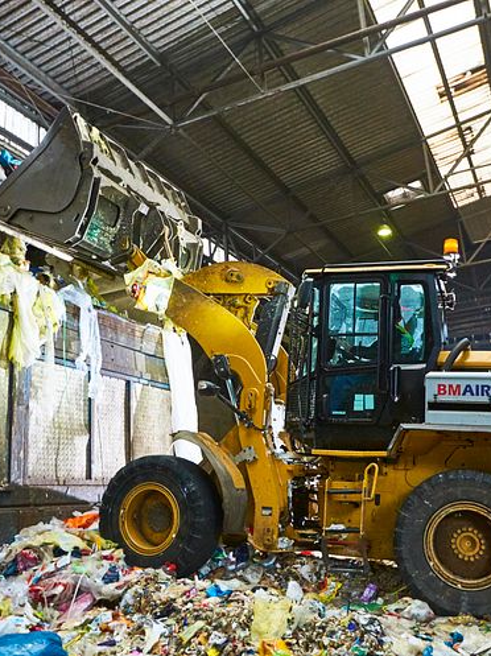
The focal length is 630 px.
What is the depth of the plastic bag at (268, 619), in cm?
311.7
